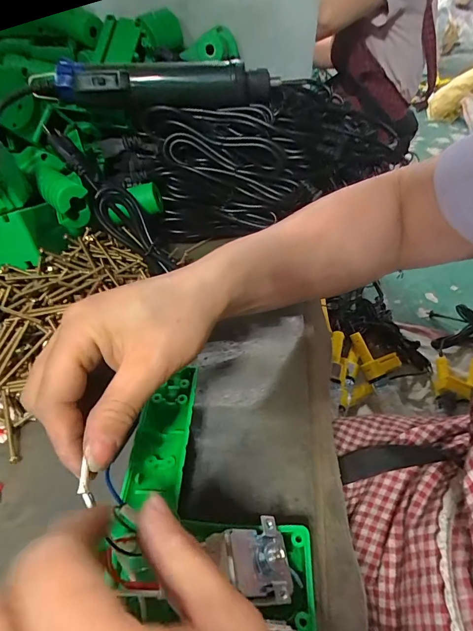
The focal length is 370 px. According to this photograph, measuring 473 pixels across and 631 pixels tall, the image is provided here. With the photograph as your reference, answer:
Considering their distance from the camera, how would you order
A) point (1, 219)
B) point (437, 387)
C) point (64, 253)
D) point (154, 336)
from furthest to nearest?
point (437, 387)
point (64, 253)
point (1, 219)
point (154, 336)

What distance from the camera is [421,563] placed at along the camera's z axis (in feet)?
0.84

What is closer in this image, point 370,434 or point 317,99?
point 370,434

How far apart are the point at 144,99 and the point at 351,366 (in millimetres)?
951

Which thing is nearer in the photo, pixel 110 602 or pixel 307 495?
pixel 110 602

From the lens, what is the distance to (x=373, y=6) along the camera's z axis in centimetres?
82.0

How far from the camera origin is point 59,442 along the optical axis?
0.16 meters

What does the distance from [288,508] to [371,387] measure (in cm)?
101.6

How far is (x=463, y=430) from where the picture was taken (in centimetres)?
35.3

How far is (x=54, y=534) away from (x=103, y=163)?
445 mm

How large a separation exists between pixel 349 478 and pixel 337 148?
0.35 meters

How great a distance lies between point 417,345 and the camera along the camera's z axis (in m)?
1.26

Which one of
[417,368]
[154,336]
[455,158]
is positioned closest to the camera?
[154,336]

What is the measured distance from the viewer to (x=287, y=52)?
0.69 meters

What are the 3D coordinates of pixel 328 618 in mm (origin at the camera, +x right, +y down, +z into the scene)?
(48, 160, 193)

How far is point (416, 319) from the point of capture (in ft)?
4.65

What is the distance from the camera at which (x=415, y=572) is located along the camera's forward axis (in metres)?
0.26

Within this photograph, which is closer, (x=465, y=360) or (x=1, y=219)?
(x=1, y=219)

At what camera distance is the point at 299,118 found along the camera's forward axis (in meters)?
0.44

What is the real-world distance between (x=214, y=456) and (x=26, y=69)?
18.95 inches

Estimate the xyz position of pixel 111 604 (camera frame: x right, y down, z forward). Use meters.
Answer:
(-0.034, 0.079, 0.100)

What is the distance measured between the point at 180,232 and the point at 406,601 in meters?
0.39

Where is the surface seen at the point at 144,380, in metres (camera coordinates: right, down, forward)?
(-0.045, 0.032, 0.178)
